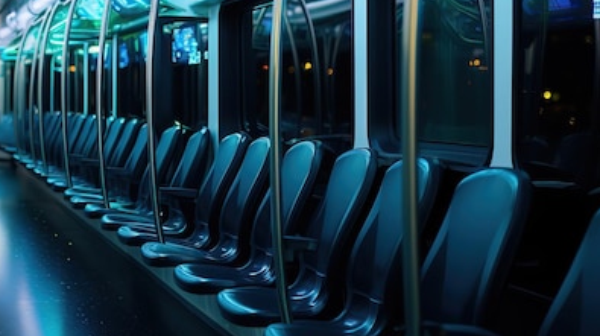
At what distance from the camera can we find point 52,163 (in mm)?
12131

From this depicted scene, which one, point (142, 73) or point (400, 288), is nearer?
point (400, 288)

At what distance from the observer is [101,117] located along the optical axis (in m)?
6.24

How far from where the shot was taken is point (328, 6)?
26.9 ft

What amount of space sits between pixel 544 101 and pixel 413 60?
1874 millimetres

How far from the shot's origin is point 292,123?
817cm

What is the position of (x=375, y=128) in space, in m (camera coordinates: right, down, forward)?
(0.39, -0.20, 4.72)

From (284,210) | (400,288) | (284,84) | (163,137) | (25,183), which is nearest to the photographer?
(400,288)

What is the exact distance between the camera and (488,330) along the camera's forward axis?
256 centimetres

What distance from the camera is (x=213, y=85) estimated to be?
6.72 meters

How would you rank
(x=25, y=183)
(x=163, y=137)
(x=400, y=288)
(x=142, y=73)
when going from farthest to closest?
(x=25, y=183) → (x=142, y=73) → (x=163, y=137) → (x=400, y=288)

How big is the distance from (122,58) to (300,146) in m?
7.33

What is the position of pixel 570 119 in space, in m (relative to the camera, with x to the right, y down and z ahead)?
(1.16, -0.21, 3.95)

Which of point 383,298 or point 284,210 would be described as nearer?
point 383,298

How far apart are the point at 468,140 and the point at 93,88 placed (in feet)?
33.1

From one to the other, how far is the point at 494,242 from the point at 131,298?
3376mm

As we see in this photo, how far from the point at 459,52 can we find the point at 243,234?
154 cm

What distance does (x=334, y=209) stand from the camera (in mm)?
3801

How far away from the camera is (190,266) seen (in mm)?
4376

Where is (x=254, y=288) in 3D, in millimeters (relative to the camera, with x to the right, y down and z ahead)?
(-199, 521, 3976)

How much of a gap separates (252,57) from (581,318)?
459cm

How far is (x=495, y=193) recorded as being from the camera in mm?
2886

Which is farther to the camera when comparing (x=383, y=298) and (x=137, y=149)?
(x=137, y=149)
